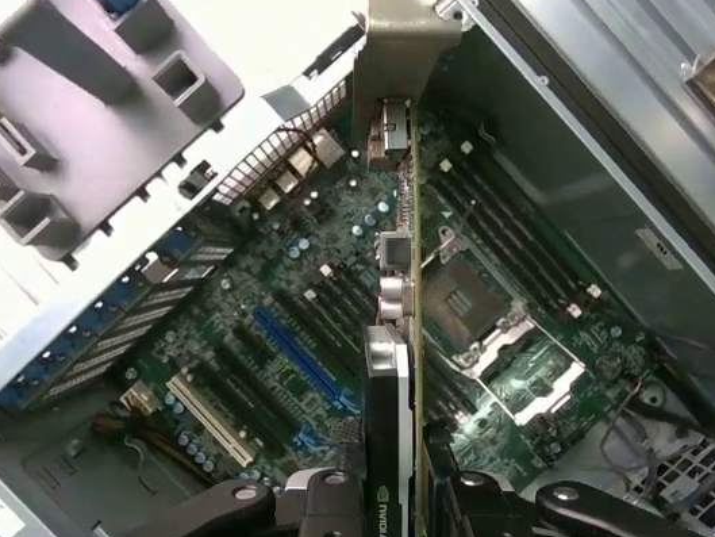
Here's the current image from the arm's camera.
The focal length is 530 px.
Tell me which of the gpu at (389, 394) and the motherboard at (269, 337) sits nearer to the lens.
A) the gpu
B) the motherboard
A) the gpu
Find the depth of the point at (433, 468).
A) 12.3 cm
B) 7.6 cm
A) 12.3 cm
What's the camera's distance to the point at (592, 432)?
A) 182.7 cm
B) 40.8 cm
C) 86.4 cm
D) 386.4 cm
B) 40.8 cm
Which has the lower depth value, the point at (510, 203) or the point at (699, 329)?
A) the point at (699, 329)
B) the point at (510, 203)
A) the point at (699, 329)
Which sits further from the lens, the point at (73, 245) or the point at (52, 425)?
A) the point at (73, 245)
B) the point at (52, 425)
A) the point at (73, 245)
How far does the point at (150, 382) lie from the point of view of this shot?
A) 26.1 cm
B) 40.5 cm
B) 40.5 cm
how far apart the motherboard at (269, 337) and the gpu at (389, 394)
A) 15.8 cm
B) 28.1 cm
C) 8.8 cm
B) 28.1 cm
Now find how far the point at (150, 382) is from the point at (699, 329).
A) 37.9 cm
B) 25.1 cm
A) 37.9 cm
